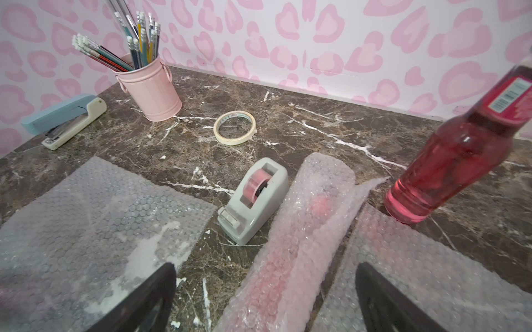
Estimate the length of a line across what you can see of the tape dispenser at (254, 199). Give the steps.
Actual size ≈ 11.7 cm
Opposite edges: (228, 235), (280, 165)
Size in pixels = √((280 - 228)² + (235 - 165)²) = 87 px
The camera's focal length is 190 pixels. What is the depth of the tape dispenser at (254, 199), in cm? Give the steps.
Depth = focal length · actual size / size in pixels = 190 · 11.7 / 87 = 25.6 cm
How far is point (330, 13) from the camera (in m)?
0.36
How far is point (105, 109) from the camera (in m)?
0.49
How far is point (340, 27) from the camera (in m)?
0.37
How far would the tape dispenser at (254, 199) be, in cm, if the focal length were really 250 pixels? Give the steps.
Depth = focal length · actual size / size in pixels = 250 · 11.7 / 87 = 33.6 cm
